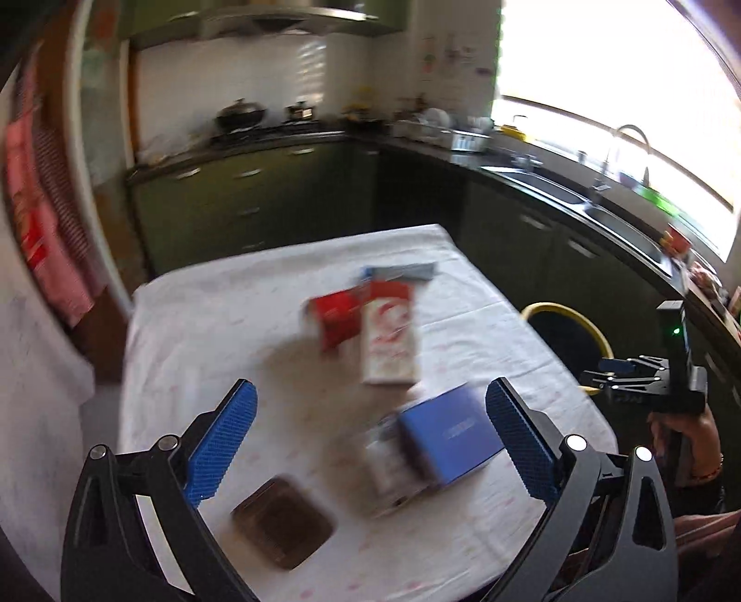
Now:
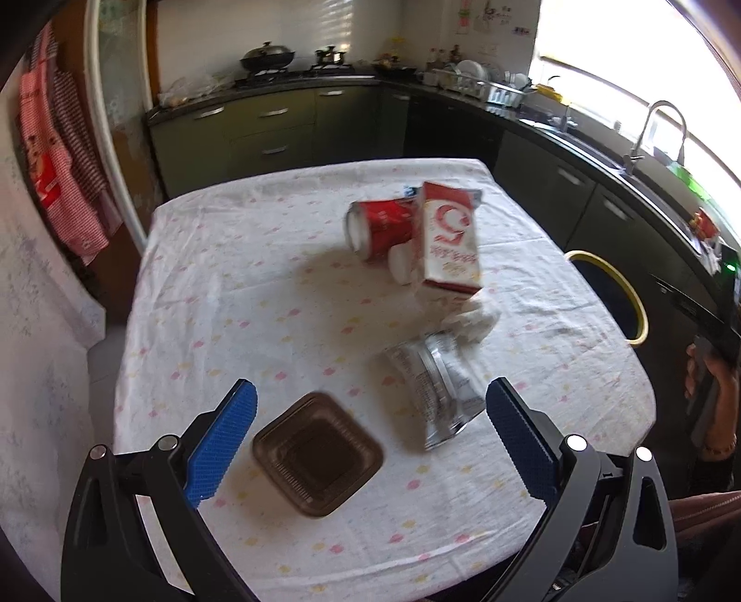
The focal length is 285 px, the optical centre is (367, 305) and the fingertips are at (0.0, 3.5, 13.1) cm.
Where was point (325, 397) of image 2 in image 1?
[288, 479]
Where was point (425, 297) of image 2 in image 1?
[372, 388]
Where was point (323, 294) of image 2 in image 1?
[285, 385]
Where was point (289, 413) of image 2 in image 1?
[259, 492]
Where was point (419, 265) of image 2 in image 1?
[361, 365]
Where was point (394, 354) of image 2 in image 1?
[347, 438]
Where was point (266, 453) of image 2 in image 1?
[245, 520]
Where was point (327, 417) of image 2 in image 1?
[289, 494]
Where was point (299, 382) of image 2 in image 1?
[268, 464]
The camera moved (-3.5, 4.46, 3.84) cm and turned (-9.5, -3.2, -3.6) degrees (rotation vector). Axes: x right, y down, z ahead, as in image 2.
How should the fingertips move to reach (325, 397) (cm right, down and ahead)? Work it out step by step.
Match in image 1: (288, 479)
Lens distortion: too large to triangulate
Estimated depth ≈ 18.5 cm
Right of the camera ≈ -2.8 cm
Down from the camera ≈ 6.2 cm
Offset = (right, down, depth) − fingertips = (-2.8, 6.2, 18.5) − (0.0, 3.5, 13.1) = (-2.8, 2.7, 5.4) cm
Between the fingers? no
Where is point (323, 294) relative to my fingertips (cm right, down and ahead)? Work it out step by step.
Match in image 1: (285, 385)
Lens distortion: too large to triangulate
Estimated depth ≈ 28.0 cm
Right of the camera = (x − centre x) × depth / focal length = (323 − 367) × 28.0 / 285 = -4.3 cm
Down from the camera = (y − centre y) × depth / focal length = (294 − 305) × 28.0 / 285 = -1.1 cm
Offset = (right, down, depth) − fingertips = (-4.3, -1.1, 28.0) − (0.0, 3.5, 13.1) = (-4.3, -4.6, 14.9) cm
Between the fingers? no
